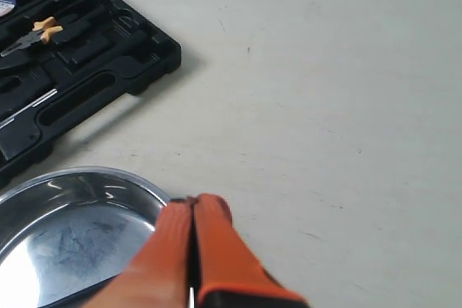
<question>Does the black tool case at <109, 52> sit on the left-hand side of the gripper in this picture?</question>
<answer>yes</answer>
